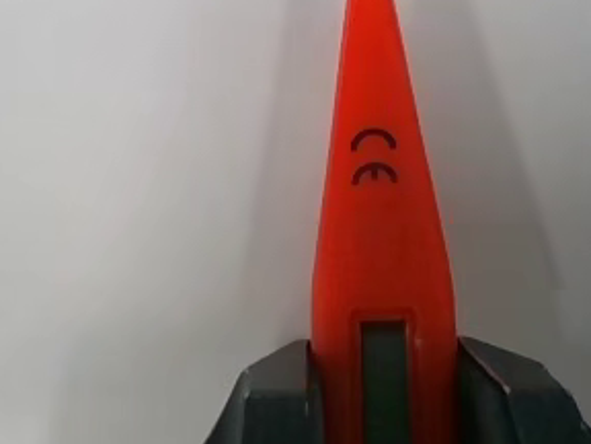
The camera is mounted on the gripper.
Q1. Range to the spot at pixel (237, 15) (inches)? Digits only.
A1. 4.8

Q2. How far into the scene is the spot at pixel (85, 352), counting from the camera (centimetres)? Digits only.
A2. 10.5

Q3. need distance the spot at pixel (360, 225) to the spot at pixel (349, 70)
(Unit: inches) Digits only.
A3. 0.8

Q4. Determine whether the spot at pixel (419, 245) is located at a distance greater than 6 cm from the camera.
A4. Yes

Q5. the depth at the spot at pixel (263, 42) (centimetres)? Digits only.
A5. 12.0

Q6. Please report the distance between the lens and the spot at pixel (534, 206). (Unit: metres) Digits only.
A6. 0.109

